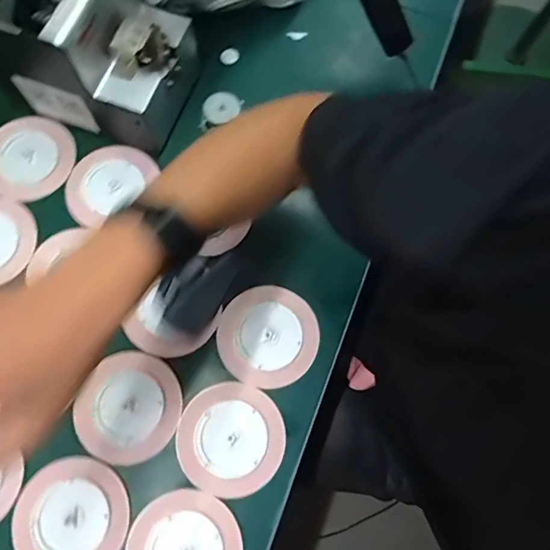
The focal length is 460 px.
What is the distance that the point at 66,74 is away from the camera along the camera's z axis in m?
0.430

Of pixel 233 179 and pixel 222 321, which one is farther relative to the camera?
pixel 222 321

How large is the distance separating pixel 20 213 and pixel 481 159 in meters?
0.457

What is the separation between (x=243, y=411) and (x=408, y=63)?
0.421m

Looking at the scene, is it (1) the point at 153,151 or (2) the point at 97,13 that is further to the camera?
(1) the point at 153,151

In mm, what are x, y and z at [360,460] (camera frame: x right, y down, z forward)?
(112, 243, 607)

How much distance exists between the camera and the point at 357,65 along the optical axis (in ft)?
1.830

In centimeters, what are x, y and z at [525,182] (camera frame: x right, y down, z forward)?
(11.9, -4.4, 22.0)

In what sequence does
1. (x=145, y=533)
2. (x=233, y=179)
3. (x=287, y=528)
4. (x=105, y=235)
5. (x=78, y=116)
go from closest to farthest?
(x=105, y=235), (x=233, y=179), (x=145, y=533), (x=78, y=116), (x=287, y=528)

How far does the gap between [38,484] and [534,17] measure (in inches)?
76.59

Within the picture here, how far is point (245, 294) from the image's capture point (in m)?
0.480

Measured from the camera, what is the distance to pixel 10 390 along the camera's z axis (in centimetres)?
23.2

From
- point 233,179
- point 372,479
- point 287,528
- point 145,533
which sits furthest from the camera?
point 287,528

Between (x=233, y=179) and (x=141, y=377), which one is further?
(x=141, y=377)

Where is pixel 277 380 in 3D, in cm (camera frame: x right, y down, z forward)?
(0.3, 10.4, 45.6)

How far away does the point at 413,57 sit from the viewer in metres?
0.520

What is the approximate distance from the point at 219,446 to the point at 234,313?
0.421ft

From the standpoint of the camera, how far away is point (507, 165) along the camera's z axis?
0.231 metres

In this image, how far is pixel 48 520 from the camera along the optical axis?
416mm

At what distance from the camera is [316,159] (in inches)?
12.56

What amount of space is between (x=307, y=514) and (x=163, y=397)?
2.115 ft

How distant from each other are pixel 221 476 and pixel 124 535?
0.098 metres

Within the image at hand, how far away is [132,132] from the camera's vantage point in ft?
1.602
